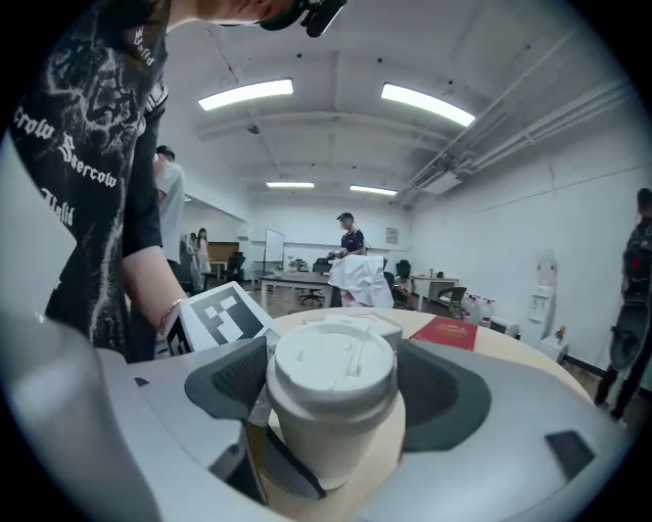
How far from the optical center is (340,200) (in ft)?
17.02

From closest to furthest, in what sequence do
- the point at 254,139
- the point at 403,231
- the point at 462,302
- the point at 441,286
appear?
the point at 462,302 < the point at 254,139 < the point at 441,286 < the point at 403,231

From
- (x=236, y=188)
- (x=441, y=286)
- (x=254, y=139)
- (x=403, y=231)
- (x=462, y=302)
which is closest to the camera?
(x=462, y=302)

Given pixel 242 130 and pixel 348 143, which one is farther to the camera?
pixel 348 143

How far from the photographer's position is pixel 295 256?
5305 mm

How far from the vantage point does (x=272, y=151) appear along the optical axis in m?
3.10

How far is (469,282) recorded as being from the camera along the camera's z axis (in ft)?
8.01

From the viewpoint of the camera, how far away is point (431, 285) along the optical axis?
143.96 inches

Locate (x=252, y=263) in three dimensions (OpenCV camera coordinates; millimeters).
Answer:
(-2629, 68, 5267)

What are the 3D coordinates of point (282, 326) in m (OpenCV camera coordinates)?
(-0.158, 0.237, 0.525)

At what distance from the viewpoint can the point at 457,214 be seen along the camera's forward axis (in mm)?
2886

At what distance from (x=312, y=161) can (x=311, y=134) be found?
39.06 inches

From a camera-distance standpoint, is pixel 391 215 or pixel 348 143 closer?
pixel 348 143

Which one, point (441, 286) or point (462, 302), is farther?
point (441, 286)

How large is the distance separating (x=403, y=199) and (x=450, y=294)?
3636 millimetres

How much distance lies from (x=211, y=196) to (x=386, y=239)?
5.49m

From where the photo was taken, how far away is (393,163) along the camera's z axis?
3.39 m

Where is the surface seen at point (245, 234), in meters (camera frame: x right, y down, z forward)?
(-2.876, -0.959, 5.158)

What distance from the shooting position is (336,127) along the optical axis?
234.4 cm

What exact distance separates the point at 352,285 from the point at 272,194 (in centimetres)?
526.6

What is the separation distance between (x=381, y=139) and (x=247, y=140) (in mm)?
2958

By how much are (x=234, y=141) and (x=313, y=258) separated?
13.325ft

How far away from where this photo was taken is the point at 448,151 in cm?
205.6
